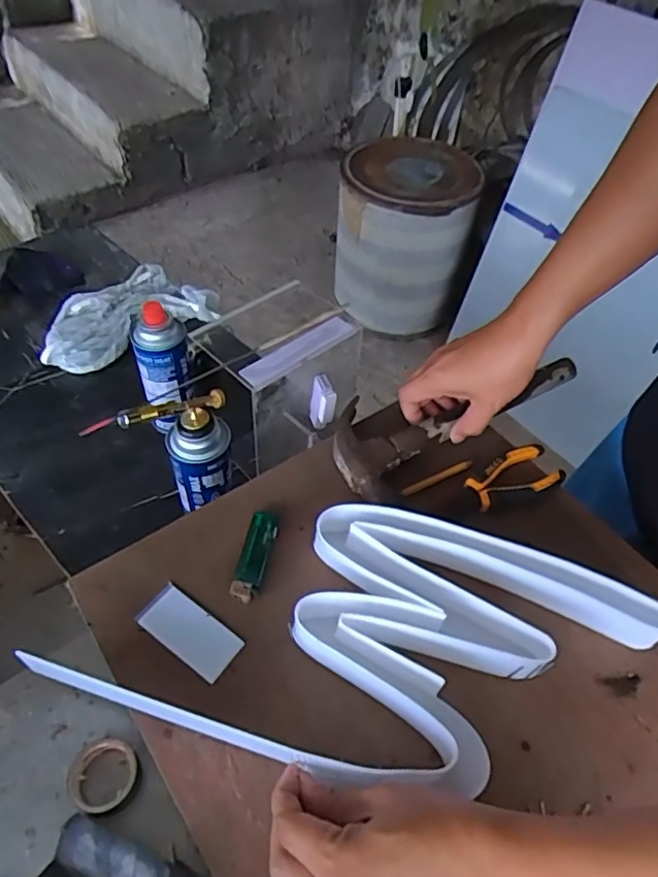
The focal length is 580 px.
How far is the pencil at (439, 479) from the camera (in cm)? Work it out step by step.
Edges: (402, 495), (471, 461)
True size parallel to the image plane ≈ 7.3 cm
Size in the image = √((471 - 402)² + (495 - 461)²) = 77 px
Depth = focal length · true size / size in the image = 580 · 7.3 / 77 = 55.0 cm
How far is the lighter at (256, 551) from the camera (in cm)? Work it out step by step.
Edges: (270, 510), (240, 601)
True size parallel to the image plane ≈ 8.1 cm
Size in the image = √((270 - 240)² + (601 - 510)²) = 96 px
Depth = focal length · true size / size in the image = 580 · 8.1 / 96 = 48.9 cm
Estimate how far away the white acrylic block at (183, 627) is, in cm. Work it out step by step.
Edges: (152, 600), (230, 664)
True size parallel to the image plane ≈ 7.9 cm
Size in the image = √((230 - 152)² + (664 - 600)²) = 101 px
Depth = focal length · true size / size in the image = 580 · 7.9 / 101 = 45.4 cm
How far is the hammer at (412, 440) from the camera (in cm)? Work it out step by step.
Edges: (336, 422), (574, 378)
True size parallel to the image plane ≈ 24.6 cm
Size in the image = √((574 - 336)² + (422 - 378)²) = 242 px
Depth = focal length · true size / size in the image = 580 · 24.6 / 242 = 59.0 cm
